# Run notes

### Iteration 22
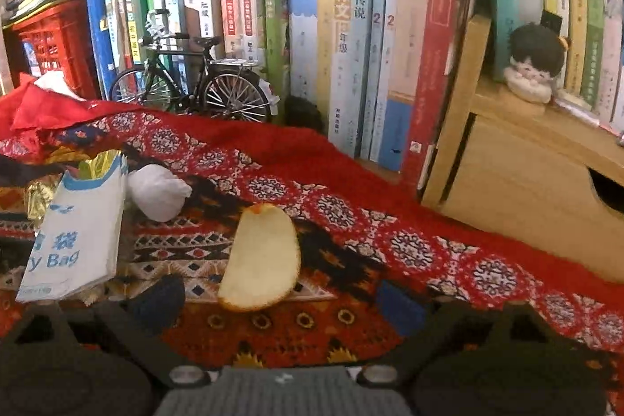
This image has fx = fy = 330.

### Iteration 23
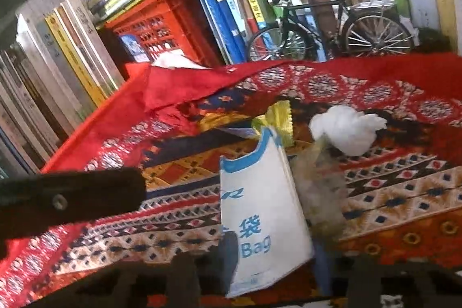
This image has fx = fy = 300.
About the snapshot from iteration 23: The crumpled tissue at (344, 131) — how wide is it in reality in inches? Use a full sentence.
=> Edge to edge, the crumpled tissue at (344, 131) spans 1.2 in.
